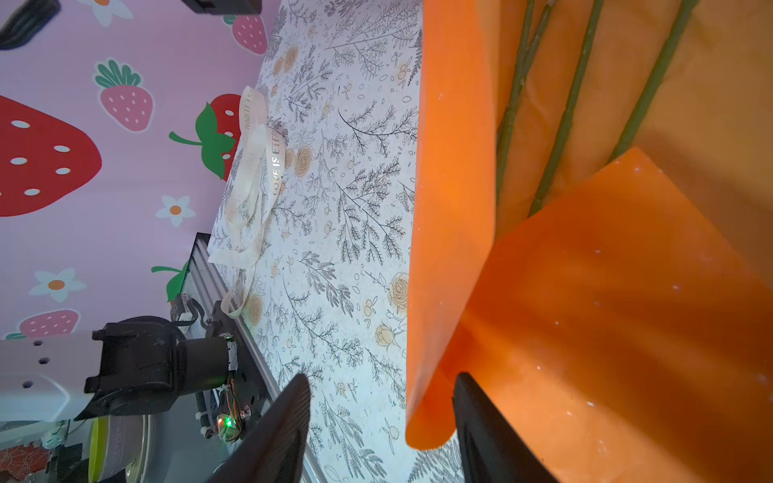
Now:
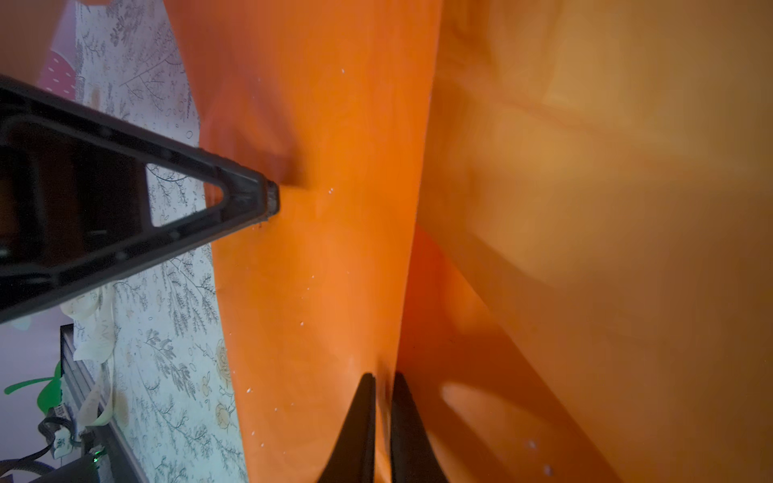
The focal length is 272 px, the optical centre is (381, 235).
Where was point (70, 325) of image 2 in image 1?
[207, 234]
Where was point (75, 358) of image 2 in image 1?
[208, 260]
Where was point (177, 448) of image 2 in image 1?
[316, 352]
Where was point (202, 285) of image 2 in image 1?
[388, 225]
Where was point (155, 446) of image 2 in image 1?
[287, 347]
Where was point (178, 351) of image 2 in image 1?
[340, 274]
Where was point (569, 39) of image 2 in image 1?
out of view
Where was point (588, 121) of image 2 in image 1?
out of view
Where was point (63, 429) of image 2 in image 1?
[188, 313]
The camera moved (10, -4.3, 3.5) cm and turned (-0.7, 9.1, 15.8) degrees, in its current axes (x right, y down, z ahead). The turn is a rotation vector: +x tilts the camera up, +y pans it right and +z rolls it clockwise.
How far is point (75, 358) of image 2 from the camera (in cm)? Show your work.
In image 1: (208, 260)
Lens distortion: small, but non-square pixels can throw off triangulation
Depth ≈ 41.9 cm
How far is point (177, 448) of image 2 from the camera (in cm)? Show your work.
In image 1: (316, 352)
Lens distortion: small, but non-square pixels can throw off triangulation
Depth ≈ 23.6 cm
